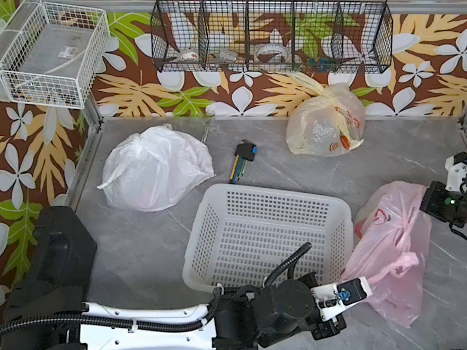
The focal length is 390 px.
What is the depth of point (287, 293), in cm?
54.1
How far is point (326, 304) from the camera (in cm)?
57.8
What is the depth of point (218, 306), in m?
0.548
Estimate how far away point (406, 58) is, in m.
1.094
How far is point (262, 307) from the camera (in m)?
0.531
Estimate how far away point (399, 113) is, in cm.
126.5
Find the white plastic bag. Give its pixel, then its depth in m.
(175, 165), 0.966 m
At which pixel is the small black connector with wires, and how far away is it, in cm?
(245, 152), 112.4 cm
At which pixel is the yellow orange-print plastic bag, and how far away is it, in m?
(329, 123), 1.068 m
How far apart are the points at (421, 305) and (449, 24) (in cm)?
70.2
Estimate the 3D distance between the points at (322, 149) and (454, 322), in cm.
51.3
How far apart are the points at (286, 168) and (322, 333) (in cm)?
54.8
